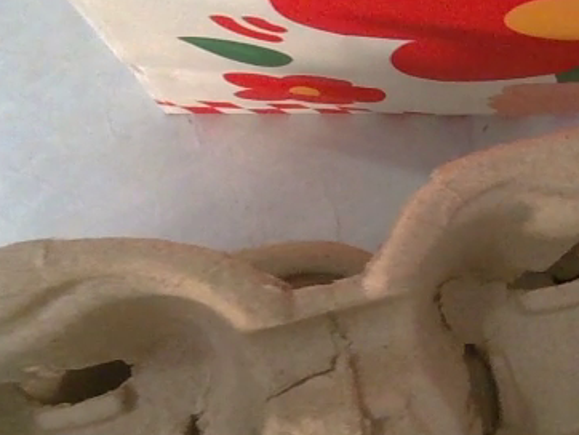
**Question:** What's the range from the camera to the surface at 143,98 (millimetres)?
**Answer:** 233 millimetres.

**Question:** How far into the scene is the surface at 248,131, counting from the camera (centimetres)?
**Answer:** 23.2 centimetres.

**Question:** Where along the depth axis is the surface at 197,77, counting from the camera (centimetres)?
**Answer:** 17.7 centimetres.

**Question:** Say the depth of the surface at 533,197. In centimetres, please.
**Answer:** 10.8 centimetres.

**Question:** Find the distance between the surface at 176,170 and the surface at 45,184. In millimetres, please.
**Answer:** 45 millimetres.

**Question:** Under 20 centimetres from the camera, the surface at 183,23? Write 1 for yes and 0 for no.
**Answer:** 1

